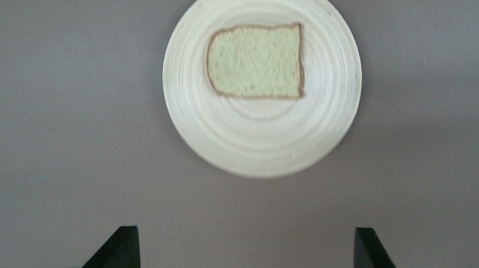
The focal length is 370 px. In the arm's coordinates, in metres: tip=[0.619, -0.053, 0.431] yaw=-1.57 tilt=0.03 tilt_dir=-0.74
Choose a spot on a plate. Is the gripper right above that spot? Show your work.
Plate: pixel (257, 140)
Spot straight below the gripper: (258, 132)
Gap right in the image ≈ -0.001 m
Gap up in the image ≈ -0.013 m
Image right, in the arm's axes = (cos(yaw), sin(yaw)) = (cos(-1.57), sin(-1.57)) = (0.001, -1.000)
Image up, in the arm's axes = (-sin(yaw), cos(yaw)) = (1.000, 0.001)
Move = gap right × image right + gap up × image up = -0.001 × (0.001, -1.000) + (-0.013) × (1.000, 0.001) = (-0.013, 0.001) m
Target = tip + move = (0.619, -0.053) + (-0.013, 0.001) = (0.606, -0.052) m
Length of the move = √((-0.013)² + 0.001²) = 0.013 m
Lined up (within 0.02 m)? 0.013 < 0.02, so yes
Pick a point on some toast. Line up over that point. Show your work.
Toast: pixel (256, 59)
Spot straight below the gripper: (258, 132)
Gap right in the image ≈ -0.001 m
Gap up in the image ≈ 0.115 m
Image right, in the arm's axes = (cos(yaw), sin(yaw)) = (cos(-1.57), sin(-1.57)) = (0.001, -1.000)
Image up, in the arm's axes = (-sin(yaw), cos(yaw)) = (1.000, 0.001)
Move = gap right × image right + gap up × image up = -0.001 × (0.001, -1.000) + 0.115 × (1.000, 0.001) = (0.115, 0.001) m
Target = tip + move = (0.619, -0.053) + (0.115, 0.001) = (0.734, -0.052) m
Length of the move = √(0.115² + 0.001²) = 0.115 m
Lined up to begin with (within 0.02 m)? 0.115 ≥ 0.02, so no
